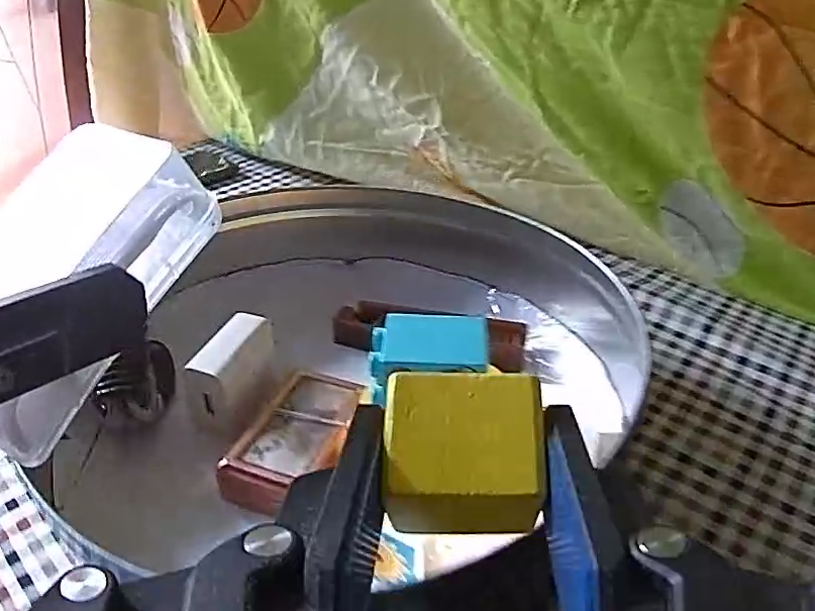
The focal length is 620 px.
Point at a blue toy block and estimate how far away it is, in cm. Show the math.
Pixel: (432, 341)
Edges: (369, 360), (488, 356)
Apparent size = sqrt((488 - 369)^2 + (360 - 356)^2) = 119 px
Physical size ≈ 4.3 cm
Depth = focal length * physical size / apparent size = 620 * 4.3 / 119 = 22.4 cm
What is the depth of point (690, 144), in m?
0.36
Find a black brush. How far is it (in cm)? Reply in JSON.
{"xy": [139, 382], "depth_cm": 23.1}
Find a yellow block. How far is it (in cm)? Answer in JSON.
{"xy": [463, 447], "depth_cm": 10.7}
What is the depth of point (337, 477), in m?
0.10
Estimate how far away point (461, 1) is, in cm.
40.5
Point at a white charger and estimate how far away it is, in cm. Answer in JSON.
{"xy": [230, 367], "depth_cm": 24.9}
